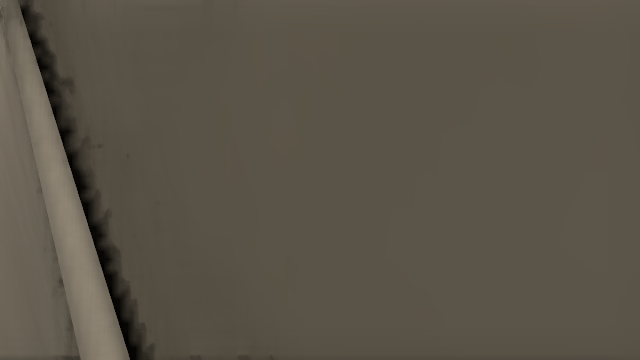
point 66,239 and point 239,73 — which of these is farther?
point 66,239

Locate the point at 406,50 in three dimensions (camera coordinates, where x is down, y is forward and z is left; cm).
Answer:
(-1.8, 7.5, -1.2)

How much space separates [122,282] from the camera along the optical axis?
0.640 meters

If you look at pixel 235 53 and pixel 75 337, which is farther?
pixel 75 337

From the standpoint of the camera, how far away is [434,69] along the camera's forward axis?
7.1cm

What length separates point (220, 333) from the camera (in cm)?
22.3

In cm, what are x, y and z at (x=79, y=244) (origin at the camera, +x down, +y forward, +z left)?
(13.1, 108.2, 49.0)

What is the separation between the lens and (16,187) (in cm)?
37.5

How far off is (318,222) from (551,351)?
0.058 metres

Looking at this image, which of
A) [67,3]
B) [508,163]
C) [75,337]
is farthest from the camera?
[75,337]

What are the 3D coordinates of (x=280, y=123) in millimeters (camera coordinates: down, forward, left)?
(-13, 119, 9)

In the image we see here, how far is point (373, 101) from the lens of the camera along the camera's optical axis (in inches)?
3.35

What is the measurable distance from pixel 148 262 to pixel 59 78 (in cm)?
58.9

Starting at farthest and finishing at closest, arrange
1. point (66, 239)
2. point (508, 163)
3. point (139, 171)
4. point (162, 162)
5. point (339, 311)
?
point (66, 239) → point (139, 171) → point (162, 162) → point (339, 311) → point (508, 163)

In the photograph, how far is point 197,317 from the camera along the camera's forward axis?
26.1cm

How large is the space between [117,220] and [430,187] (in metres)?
0.491

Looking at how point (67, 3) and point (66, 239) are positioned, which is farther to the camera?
point (66, 239)

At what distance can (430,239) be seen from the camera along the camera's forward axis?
80 millimetres

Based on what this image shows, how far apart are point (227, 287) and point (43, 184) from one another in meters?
1.208

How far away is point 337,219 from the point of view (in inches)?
4.15

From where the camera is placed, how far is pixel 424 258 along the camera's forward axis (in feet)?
0.271

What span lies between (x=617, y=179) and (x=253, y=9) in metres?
0.089

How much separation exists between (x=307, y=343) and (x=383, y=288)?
0.158 ft
